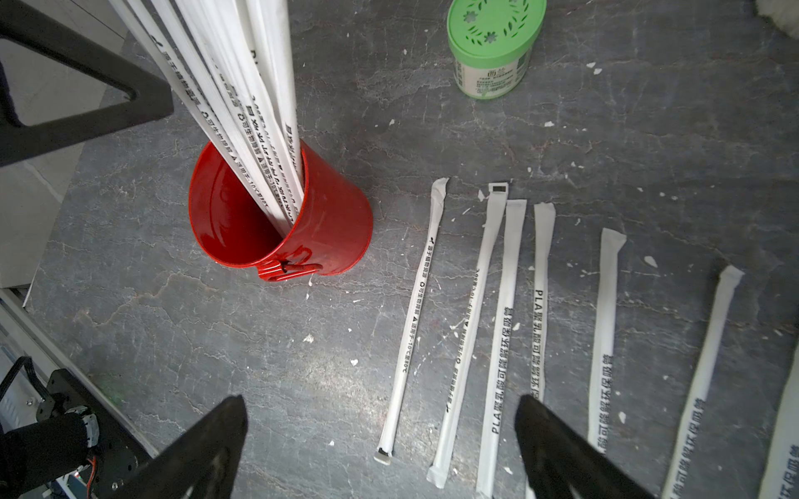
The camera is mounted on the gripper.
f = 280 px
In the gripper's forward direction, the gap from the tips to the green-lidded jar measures 19.0 cm.
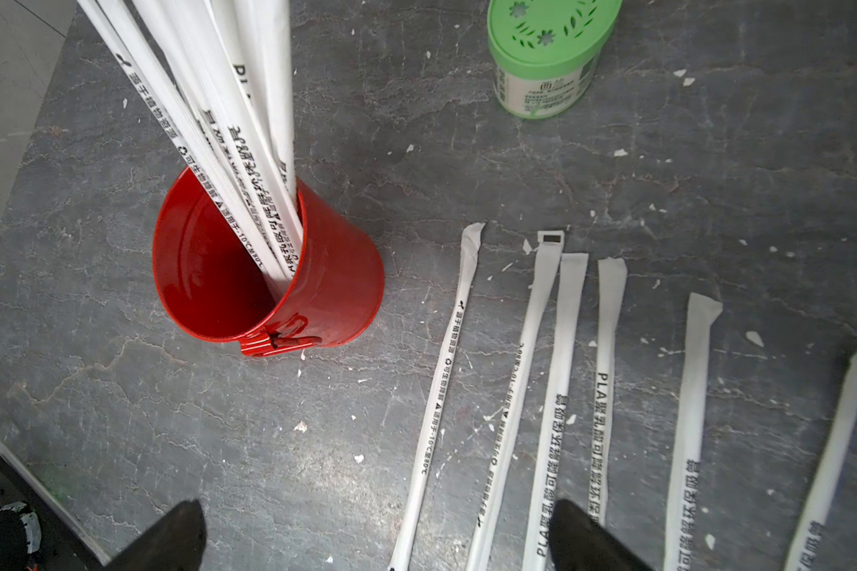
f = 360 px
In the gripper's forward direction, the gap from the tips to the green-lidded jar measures 18.0 cm.
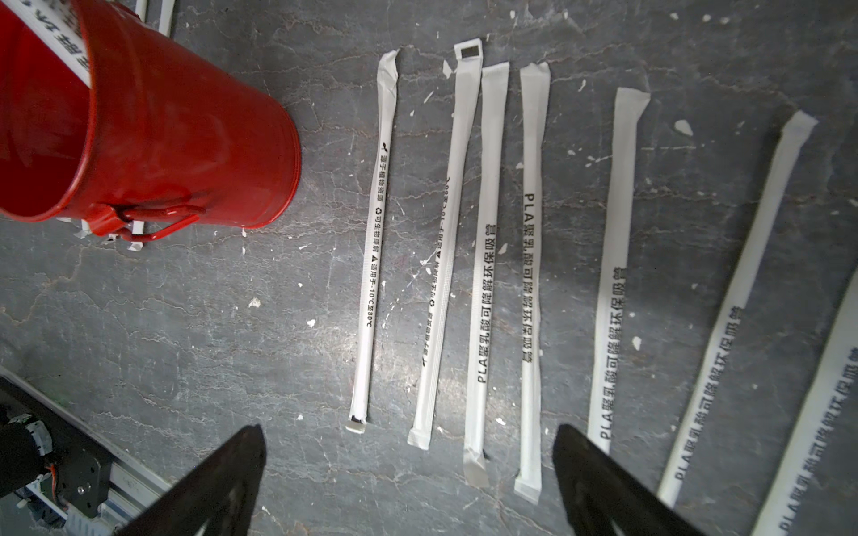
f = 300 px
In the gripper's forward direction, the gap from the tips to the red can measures 7.7 cm.
